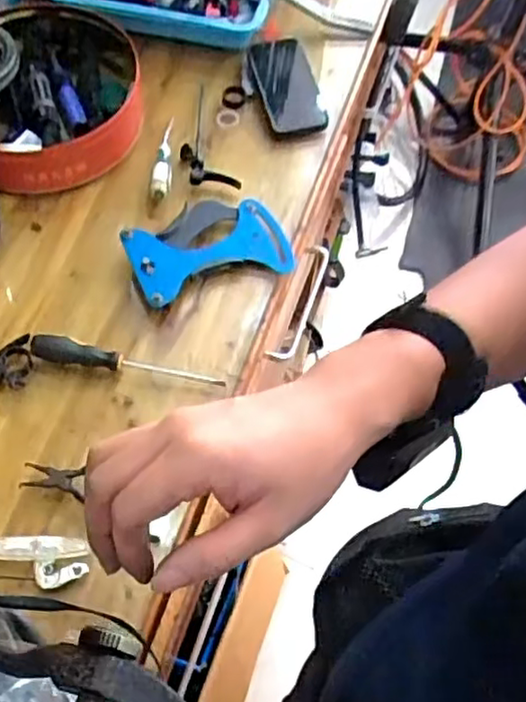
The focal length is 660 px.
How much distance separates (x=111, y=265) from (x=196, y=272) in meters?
0.124

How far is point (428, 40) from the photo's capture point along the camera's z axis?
7.120ft

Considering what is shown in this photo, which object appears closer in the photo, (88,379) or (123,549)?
(123,549)

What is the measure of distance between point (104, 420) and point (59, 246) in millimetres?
254

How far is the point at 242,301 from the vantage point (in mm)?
854

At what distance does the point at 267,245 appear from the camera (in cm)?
89.2

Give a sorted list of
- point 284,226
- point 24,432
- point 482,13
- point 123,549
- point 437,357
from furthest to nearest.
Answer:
point 482,13 > point 284,226 > point 24,432 > point 437,357 > point 123,549

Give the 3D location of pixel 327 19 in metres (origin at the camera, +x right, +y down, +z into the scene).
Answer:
(0.087, -0.495, 1.205)

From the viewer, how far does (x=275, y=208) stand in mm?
950

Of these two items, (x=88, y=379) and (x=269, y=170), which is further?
(x=269, y=170)

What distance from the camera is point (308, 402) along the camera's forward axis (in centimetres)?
32.4

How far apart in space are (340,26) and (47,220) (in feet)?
1.886

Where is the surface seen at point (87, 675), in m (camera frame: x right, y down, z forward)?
(-0.076, 0.141, 0.260)

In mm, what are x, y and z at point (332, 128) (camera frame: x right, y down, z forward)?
(85, -288, 1028)

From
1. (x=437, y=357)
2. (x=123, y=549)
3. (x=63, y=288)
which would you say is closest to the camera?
(x=123, y=549)

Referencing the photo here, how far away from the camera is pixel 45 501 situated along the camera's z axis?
26.84 inches

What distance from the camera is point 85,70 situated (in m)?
1.043

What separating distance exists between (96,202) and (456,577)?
0.726 m

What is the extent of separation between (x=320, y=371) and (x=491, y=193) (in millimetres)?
2116

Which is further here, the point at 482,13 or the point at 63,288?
the point at 482,13

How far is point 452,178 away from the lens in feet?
7.427

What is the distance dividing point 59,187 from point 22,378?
11.78 inches

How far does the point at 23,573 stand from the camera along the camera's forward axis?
616mm
